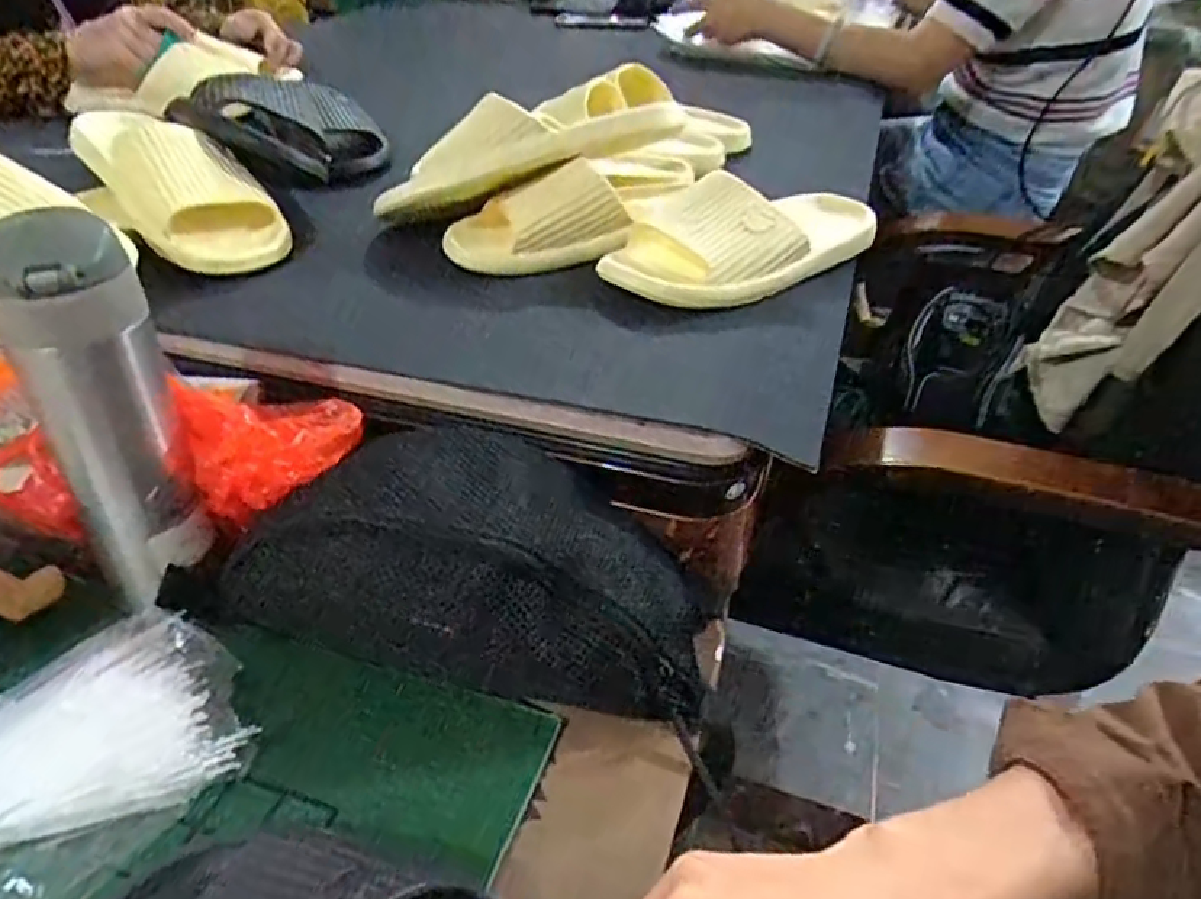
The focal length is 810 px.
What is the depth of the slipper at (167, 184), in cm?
65.5
